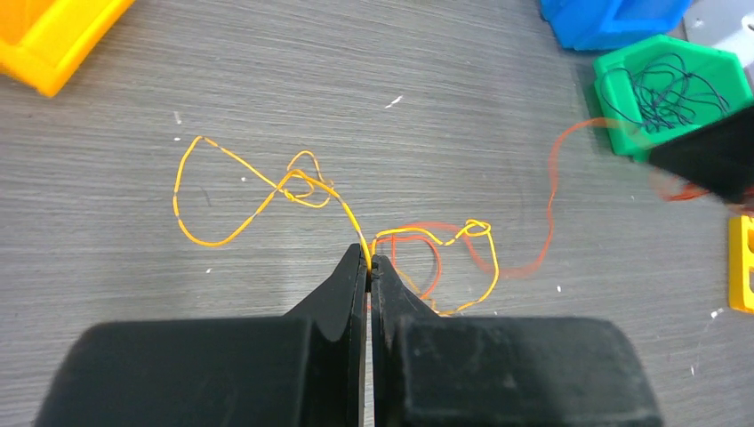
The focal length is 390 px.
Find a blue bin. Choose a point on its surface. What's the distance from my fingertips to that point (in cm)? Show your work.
Where the fingertips would meet: at (368, 262), depth ≈ 14.9 cm
Blue bin: at (595, 24), depth ≈ 42.8 cm
Forward = object depth - fingertip depth = 42.8 - 14.9 = 27.9 cm
Right of the fingertips ≈ 24.9 cm
Down from the fingertips ≈ -23.2 cm
Distance = √(forward² + right² + down²) = √(27.9² + 24.9² + (-23.2)²) = 44.0 cm
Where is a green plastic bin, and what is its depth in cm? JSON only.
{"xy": [713, 64], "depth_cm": 46.7}
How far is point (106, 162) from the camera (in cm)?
26.3
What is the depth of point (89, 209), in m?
0.25
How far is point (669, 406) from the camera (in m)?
0.38
